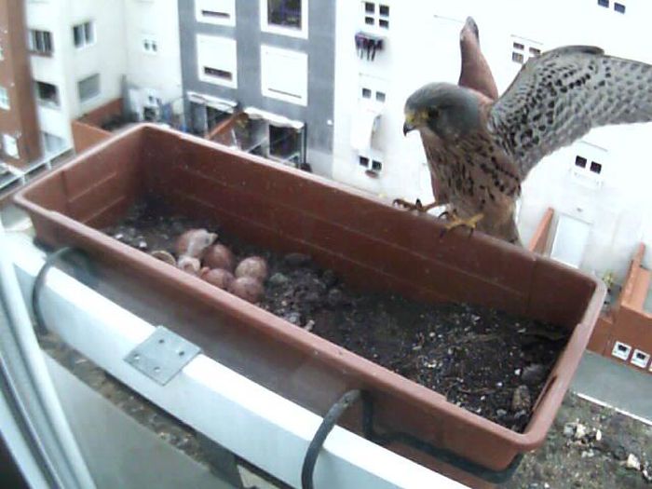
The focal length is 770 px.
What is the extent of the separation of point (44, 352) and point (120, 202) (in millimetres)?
312

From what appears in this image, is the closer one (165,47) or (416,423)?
(416,423)

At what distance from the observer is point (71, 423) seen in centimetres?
86

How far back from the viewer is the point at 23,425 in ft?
2.25

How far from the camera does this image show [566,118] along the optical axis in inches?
35.3

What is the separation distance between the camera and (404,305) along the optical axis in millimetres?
954

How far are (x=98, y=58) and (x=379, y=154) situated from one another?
44 centimetres

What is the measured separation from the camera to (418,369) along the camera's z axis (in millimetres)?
860

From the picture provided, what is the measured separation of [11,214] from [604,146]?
79cm

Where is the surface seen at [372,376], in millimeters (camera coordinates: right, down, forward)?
(40, 116, 675)

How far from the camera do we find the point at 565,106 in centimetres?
89

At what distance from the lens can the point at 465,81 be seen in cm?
102

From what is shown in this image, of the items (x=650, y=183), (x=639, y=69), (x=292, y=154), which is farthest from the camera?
(x=292, y=154)

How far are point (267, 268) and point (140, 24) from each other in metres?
0.44

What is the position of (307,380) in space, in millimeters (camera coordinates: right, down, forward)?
(-18, 133, 750)

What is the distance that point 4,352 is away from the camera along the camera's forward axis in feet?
2.21

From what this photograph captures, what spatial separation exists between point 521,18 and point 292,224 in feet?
1.36

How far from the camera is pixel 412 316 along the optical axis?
0.94m

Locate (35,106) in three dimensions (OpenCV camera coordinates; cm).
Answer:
(-39, -18, 102)

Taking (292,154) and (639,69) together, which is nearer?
(639,69)

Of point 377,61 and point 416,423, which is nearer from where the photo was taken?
point 416,423

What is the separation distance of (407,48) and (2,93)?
21.3 inches

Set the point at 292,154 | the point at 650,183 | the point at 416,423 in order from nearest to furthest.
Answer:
the point at 416,423, the point at 650,183, the point at 292,154
